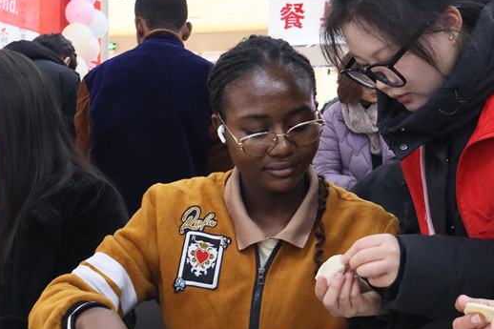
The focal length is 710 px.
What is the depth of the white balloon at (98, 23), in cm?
437.9
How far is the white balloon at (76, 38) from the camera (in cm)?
409.4
